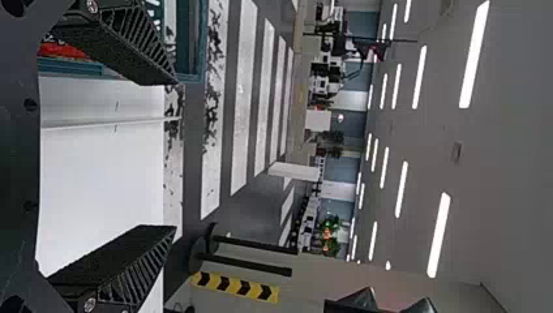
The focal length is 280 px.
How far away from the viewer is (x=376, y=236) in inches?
322.12

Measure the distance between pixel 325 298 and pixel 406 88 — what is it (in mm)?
5955

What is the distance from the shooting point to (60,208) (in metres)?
0.40

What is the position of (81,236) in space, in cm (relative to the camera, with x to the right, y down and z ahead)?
(-30.8, 12.9, 44.3)

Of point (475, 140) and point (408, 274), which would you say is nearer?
point (408, 274)

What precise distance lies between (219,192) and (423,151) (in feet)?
12.64

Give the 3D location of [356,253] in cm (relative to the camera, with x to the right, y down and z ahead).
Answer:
(313.9, 387.0, 1106.9)

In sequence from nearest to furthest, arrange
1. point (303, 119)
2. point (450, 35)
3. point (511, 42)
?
point (511, 42)
point (450, 35)
point (303, 119)

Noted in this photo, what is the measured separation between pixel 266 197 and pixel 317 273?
8.168 feet

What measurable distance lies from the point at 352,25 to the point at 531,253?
42.505ft

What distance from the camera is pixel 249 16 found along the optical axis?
10.489ft

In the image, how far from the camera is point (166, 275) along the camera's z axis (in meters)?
2.12

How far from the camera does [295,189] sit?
9152 millimetres

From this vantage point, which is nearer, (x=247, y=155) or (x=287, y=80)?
(x=247, y=155)

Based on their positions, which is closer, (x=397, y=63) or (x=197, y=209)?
(x=197, y=209)

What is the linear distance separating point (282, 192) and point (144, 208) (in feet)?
20.51

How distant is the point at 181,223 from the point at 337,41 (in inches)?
337.16

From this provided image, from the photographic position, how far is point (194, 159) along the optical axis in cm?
234.5

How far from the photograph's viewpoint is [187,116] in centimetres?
214.3

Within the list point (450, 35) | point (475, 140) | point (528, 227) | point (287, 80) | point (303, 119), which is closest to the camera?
point (528, 227)

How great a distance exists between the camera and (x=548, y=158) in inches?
83.64

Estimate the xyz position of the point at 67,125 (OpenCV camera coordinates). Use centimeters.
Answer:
(-27.9, -3.9, 37.4)

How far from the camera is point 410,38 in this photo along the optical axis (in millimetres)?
7023
